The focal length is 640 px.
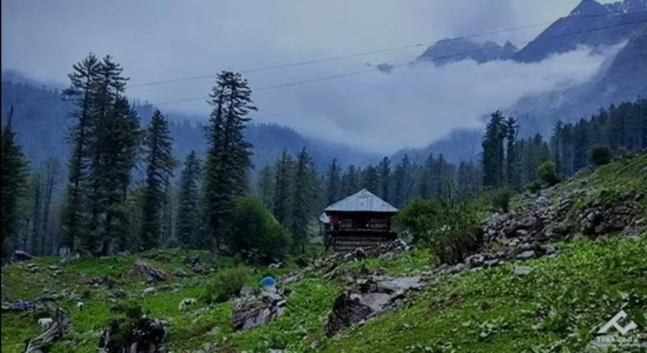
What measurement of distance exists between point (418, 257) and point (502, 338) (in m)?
14.8

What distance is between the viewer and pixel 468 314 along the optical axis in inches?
398

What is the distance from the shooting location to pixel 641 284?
32.1 ft

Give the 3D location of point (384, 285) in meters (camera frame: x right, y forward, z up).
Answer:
(1.38, 14.62, -2.47)

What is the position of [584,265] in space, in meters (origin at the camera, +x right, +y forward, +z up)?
(4.74, 11.70, -1.62)

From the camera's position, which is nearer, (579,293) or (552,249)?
(579,293)

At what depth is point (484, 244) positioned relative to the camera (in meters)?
19.8

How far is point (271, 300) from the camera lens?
58.0 feet

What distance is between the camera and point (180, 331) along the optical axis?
18.0 metres

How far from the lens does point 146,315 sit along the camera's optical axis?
1808 cm

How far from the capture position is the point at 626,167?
137 feet

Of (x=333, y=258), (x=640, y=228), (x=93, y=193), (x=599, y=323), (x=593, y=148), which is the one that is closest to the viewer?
(x=599, y=323)

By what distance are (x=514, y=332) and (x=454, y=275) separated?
5745 mm

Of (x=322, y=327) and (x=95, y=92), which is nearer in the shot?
(x=322, y=327)

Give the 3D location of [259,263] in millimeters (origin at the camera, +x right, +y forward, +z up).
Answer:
(-4983, 50281, -6808)

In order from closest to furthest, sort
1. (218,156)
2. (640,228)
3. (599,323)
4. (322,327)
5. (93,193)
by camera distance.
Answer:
1. (599,323)
2. (322,327)
3. (640,228)
4. (93,193)
5. (218,156)

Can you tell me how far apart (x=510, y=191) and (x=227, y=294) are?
30135mm

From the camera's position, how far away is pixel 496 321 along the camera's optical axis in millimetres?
9344

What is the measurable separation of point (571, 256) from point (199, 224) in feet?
198

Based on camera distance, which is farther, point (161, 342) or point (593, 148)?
point (593, 148)

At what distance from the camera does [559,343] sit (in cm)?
796

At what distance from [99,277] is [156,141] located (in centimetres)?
2265

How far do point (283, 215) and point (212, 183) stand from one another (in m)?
23.8
